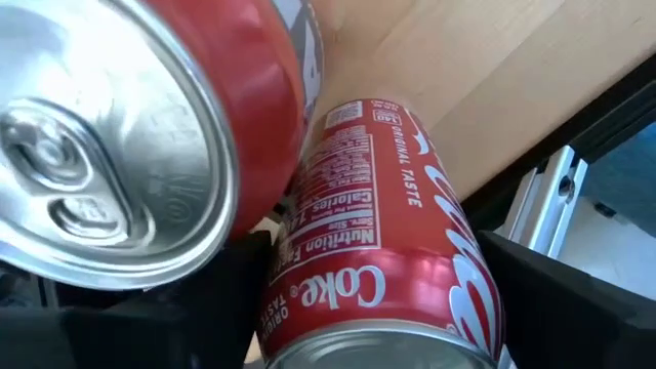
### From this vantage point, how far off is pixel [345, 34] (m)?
That's 0.146 metres.

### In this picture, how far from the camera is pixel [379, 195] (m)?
That's 0.084 metres.

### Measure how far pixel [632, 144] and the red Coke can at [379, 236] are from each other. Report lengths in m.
About 0.171 metres.

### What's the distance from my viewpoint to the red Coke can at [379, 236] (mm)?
Somewhere near 72 millimetres.

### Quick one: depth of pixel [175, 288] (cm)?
Maybe 6.6 centimetres.

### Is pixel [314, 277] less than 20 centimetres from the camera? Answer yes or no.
yes

